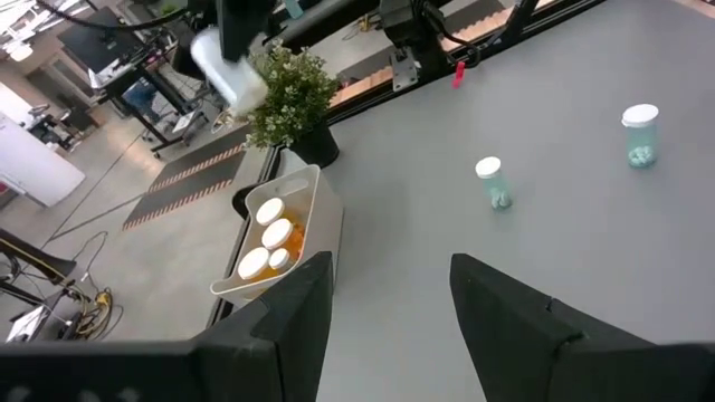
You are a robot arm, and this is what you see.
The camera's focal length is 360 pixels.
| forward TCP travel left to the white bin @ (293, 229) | 34.0cm. |
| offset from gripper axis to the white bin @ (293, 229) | 10.0cm left, 13.8cm down. |
